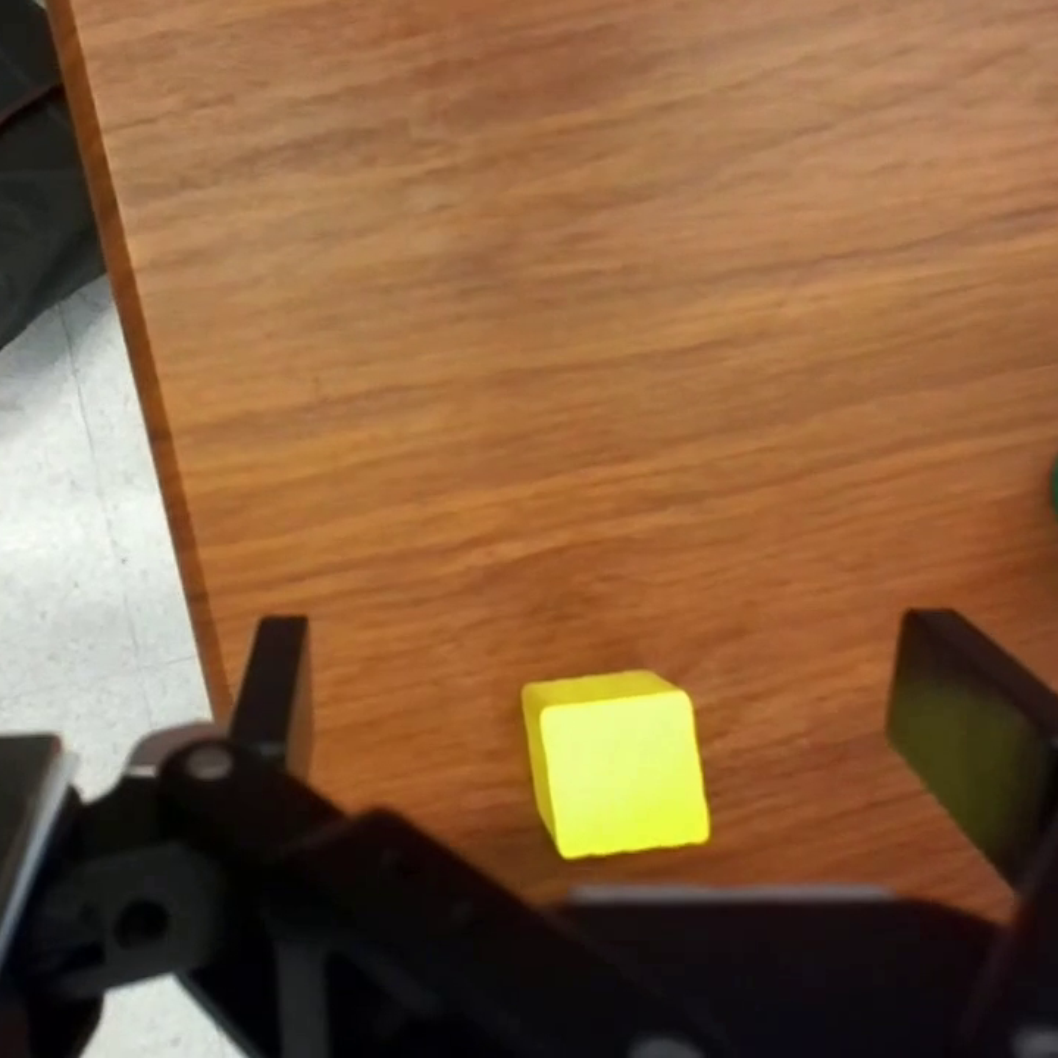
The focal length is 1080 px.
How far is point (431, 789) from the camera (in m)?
0.243
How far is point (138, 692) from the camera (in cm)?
101.1
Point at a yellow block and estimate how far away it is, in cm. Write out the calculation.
Location: (606, 722)
Opposite edges: (534, 775), (697, 751)
Size in pixels = √((697 − 534)² + (775 − 751)²) = 165 px
Physical size ≈ 3.2 cm
Distance from the camera = focal length × physical size ÷ size in pixels = 1080 × 3.2 ÷ 165 = 20.9 cm
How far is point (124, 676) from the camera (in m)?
1.010
